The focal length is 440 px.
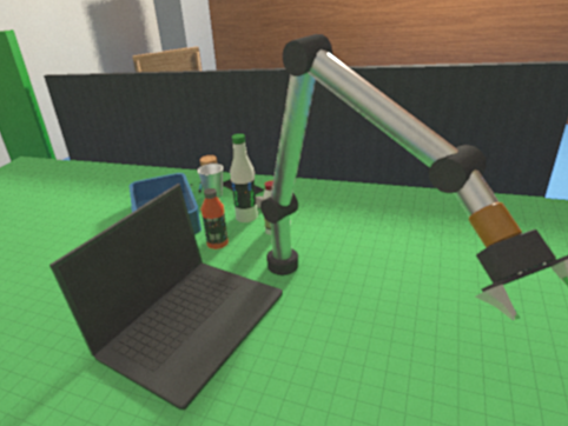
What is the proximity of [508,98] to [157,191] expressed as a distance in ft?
3.486

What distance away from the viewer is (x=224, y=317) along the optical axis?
2.741ft

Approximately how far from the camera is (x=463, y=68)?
1364mm

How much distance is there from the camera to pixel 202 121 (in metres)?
1.701

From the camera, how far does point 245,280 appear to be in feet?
3.059

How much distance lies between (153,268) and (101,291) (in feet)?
0.420

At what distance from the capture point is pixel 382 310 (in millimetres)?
861

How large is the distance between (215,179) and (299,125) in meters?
0.541

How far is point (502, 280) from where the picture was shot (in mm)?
599

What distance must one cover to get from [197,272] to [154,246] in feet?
0.448

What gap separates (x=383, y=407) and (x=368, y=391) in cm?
3.4

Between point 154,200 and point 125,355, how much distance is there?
0.301 m

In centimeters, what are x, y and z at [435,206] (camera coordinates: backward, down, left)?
(-119.9, -1.5, -38.5)

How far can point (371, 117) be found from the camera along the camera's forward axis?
0.684 m

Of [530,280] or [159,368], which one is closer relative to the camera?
[159,368]

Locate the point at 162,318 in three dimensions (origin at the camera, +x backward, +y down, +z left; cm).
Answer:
(-83.4, 20.8, 24.1)

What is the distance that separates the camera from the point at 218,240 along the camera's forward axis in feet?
3.453

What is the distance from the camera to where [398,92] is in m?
1.445

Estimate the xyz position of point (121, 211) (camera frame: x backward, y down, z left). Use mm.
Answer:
(-1261, -5, 486)
